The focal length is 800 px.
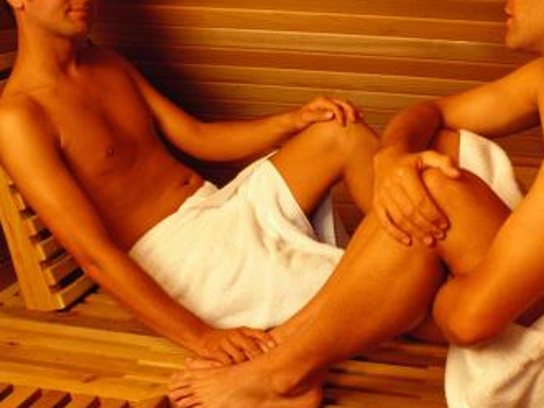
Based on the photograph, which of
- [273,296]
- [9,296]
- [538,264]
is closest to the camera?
[538,264]

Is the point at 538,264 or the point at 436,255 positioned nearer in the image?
the point at 538,264

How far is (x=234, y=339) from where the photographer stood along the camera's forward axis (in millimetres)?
1898

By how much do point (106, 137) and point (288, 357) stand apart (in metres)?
0.87

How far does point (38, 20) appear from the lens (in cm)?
219

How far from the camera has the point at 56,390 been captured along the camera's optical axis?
6.20 feet

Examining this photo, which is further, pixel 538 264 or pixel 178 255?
pixel 178 255

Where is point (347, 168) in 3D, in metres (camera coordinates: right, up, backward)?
(0.21, 0.10, -2.21)

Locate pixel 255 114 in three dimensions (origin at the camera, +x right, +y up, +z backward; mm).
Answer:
(-55, 319, -2895)

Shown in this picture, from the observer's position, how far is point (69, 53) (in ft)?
7.44

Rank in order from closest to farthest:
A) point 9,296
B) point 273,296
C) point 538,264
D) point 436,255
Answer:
1. point 538,264
2. point 436,255
3. point 273,296
4. point 9,296

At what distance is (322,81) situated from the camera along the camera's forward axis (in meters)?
2.65

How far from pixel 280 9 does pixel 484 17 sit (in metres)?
0.61

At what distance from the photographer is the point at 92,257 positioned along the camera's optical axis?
6.65 ft

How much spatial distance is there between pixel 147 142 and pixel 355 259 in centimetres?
98

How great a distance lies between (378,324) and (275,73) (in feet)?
4.12

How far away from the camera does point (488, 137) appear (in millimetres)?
2029

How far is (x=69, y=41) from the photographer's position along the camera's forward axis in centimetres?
225

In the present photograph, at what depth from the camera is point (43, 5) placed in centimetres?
217

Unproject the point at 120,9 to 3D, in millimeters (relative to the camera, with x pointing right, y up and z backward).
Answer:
(-466, 607, -2593)

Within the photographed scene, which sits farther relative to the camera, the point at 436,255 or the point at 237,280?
the point at 237,280

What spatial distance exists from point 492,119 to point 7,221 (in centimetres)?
130

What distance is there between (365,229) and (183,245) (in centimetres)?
67
